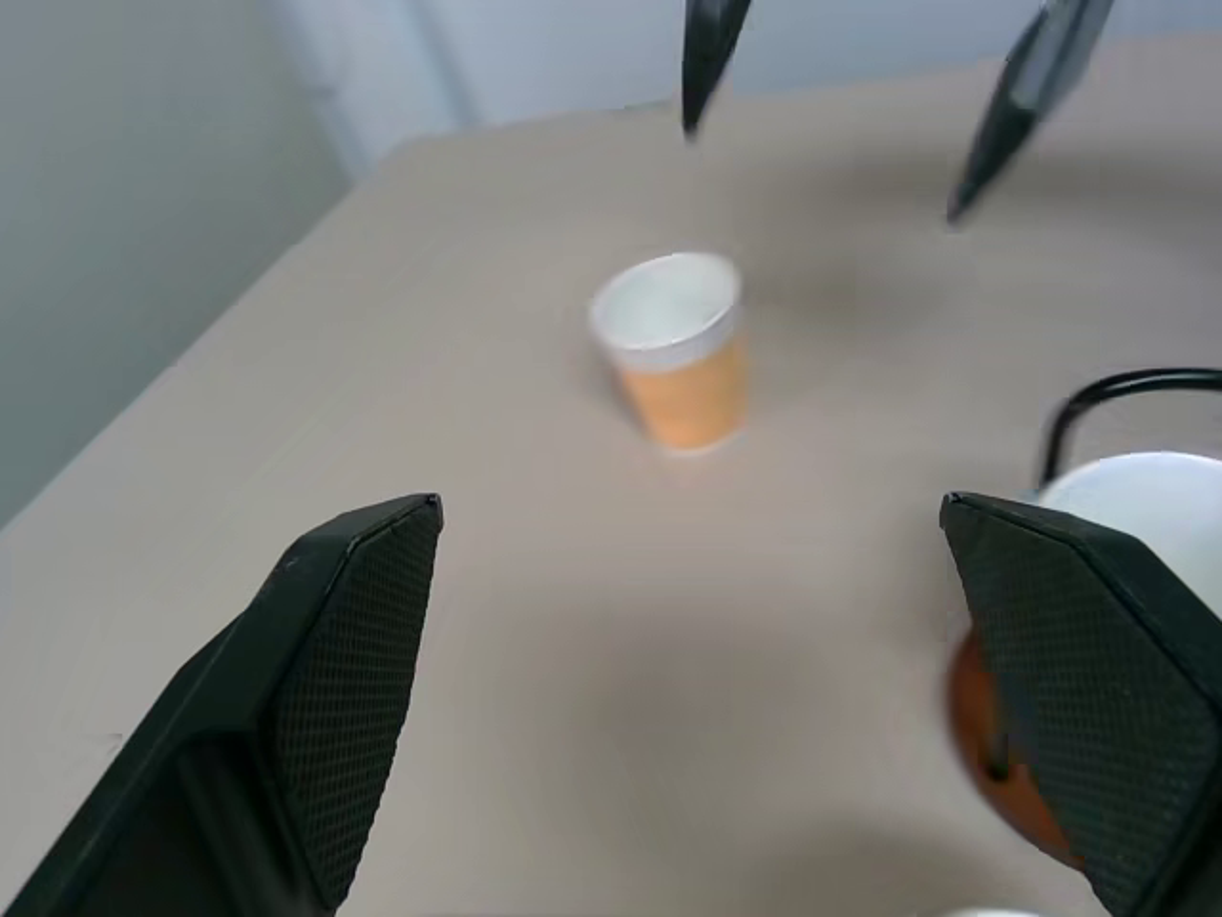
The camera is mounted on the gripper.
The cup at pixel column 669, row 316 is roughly 6.2 centimeters across.
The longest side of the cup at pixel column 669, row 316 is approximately 9.6 centimeters.
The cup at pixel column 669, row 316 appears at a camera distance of 35.8 centimeters.
